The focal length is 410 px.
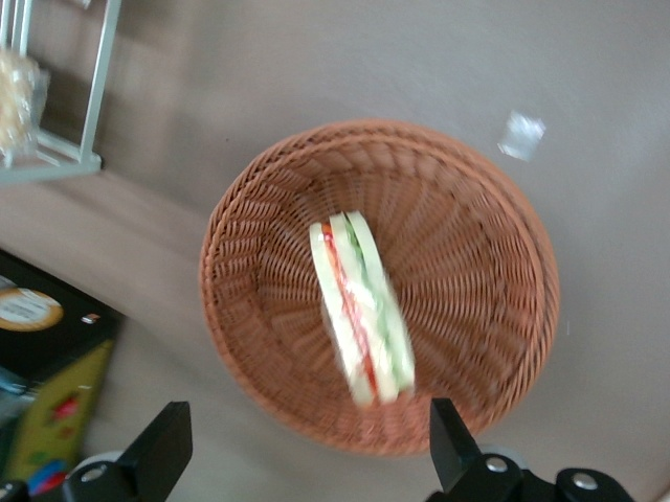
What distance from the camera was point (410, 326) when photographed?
1.248 ft

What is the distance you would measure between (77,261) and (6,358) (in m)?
0.126

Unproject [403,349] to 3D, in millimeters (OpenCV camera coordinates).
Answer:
(45, 64, 280)

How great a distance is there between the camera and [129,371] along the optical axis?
1.539ft

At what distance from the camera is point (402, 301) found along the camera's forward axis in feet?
1.228

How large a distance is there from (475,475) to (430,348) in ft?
0.937

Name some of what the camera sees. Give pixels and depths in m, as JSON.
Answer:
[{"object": "round reddish-brown woven wicker basket", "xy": [262, 208], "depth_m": 0.348}]

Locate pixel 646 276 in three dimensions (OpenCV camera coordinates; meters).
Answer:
(0.259, 0.017, 0.339)

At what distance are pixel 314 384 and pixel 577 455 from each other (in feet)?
0.883

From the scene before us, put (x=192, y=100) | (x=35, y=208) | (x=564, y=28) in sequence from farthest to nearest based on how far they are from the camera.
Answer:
(x=35, y=208) → (x=192, y=100) → (x=564, y=28)

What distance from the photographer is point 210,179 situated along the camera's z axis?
0.382m

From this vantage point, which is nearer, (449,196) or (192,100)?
(449,196)

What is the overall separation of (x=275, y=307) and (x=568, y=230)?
0.270 meters

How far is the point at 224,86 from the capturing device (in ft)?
1.162

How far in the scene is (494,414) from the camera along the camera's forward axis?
0.335m

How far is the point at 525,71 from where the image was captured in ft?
1.021

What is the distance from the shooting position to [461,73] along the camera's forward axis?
319 mm

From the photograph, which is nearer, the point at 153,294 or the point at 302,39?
the point at 302,39
